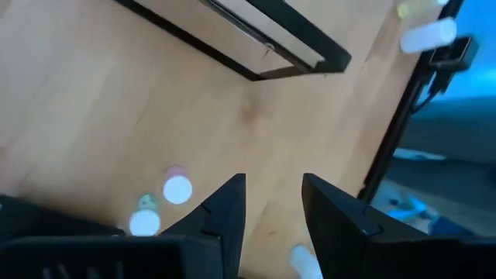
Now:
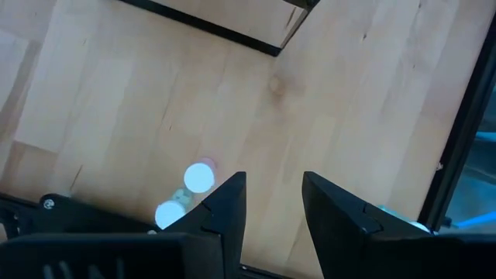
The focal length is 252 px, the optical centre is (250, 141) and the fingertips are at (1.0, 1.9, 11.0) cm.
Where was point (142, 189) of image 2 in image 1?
[105, 193]
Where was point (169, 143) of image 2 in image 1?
[140, 150]
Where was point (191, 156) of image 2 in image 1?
[160, 164]
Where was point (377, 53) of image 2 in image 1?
[332, 93]
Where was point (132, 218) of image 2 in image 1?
[94, 223]
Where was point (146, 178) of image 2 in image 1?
[110, 182]
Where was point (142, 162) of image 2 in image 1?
[108, 166]
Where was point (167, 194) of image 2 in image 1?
[133, 198]
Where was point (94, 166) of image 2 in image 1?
[51, 166]
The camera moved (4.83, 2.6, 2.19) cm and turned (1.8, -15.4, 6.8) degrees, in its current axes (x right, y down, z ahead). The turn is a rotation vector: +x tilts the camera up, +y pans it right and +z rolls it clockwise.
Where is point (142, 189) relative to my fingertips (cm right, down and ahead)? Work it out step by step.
In image 1: (105, 193)
Lens distortion: small
Corrected for the turn = (105, 193) rotated by (-1.8, 15.4, -6.8) degrees = (191, 207)
Shift in x = 191 - 142 = 49 px
Pixels from centre = 191 - 250 = -59 px
Depth = (focal length * move right - pixels from centre * move ahead) / shift = (252 * 4.83 - (-59) * 2.19) / 49 = (1217.16 - (-129.21)) / 49 = 1346.37 / 49 = 27.5 cm
Right of the camera = (x - centre x) * depth / focal length = (142 - 250) * 27.5 / 252 = -11.8 cm
Down from the camera = (y - centre y) * depth / focal length = (189 - 141) * 27.5 / 252 = 5.2 cm
From the fingertips = (right, down, depth) - fingertips = (-11.8, 5.2, 27.5) - (1.0, 1.9, 11.0) = (-12.8, 3.3, 16.5) cm
If I closed now, would that point be between the fingertips? no
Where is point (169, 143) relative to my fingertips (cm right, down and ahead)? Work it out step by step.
In image 1: (140, 150)
Lens distortion: small
Corrected for the turn = (140, 150) rotated by (-1.8, 15.4, -6.8) degrees = (216, 165)
Shift in x = 216 - 169 = 47 px
Pixels from centre = 216 - 250 = -34 px
Depth = (focal length * move right - pixels from centre * move ahead) / shift = (252 * 4.83 - (-34) * 2.19) / 47 = (1217.16 - (-74.46)) / 47 = 1291.62 / 47 = 27.5 cm
Right of the camera = (x - centre x) * depth / focal length = (169 - 250) * 27.5 / 252 = -8.8 cm
Down from the camera = (y - centre y) * depth / focal length = (143 - 141) * 27.5 / 252 = 0.2 cm
From the fingertips = (right, down, depth) - fingertips = (-8.8, 0.2, 27.5) - (1.0, 1.9, 11.0) = (-9.8, -1.7, 16.5) cm
If I closed now, would that point be between the fingertips? no
